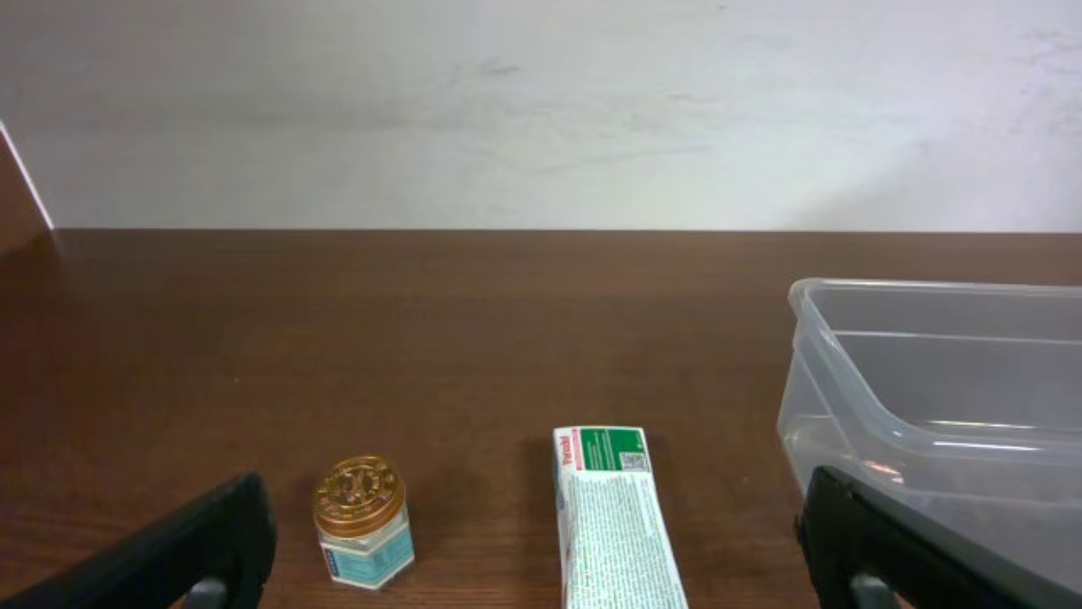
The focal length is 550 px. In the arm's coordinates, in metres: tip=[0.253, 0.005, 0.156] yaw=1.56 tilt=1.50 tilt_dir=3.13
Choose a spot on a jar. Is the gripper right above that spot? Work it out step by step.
Jar: pixel (359, 506)
Where the gripper would land: below the image
Offset right in the image: about -0.078 m
Offset up in the image: about 0.097 m
Image right, in the arm's axes = (cos(yaw), sin(yaw)) = (cos(1.56), sin(1.56)) = (0.011, 1.000)
Image up, in the arm's axes = (-sin(yaw), cos(yaw)) = (-1.000, 0.011)
Move = offset right * image right + offset up * image up = -0.078 * (0.011, 1.000) + 0.097 * (-1.000, 0.011) = (-0.098, -0.077) m
Goal = tip + move = (0.253, 0.005) + (-0.098, -0.077) = (0.155, -0.072) m
Length of the move = sqrt((-0.098)^2 + (-0.077)^2) = 0.125 m
Lined up (within 0.02 m)? 0.125 >= 0.02, so no
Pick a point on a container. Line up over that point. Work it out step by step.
Container: pixel (934, 400)
Where the gripper would land: below the image
Offset right in the image: about 0.249 m
Offset up in the image: about 0.201 m
Image right, in the arm's axes = (cos(yaw), sin(yaw)) = (cos(1.56), sin(1.56)) = (0.011, 1.000)
Image up, in the arm's axes = (-sin(yaw), cos(yaw)) = (-1.000, 0.011)
Move = offset right * image right + offset up * image up = 0.249 * (0.011, 1.000) + 0.201 * (-1.000, 0.011) = (-0.198, 0.251) m
Goal = tip + move = (0.253, 0.005) + (-0.198, 0.251) = (0.055, 0.256) m
Length of the move = sqrt((-0.198)^2 + 0.251^2) = 0.320 m
Lined up to begin with (within 0.02 m)? 0.320 >= 0.02, so no
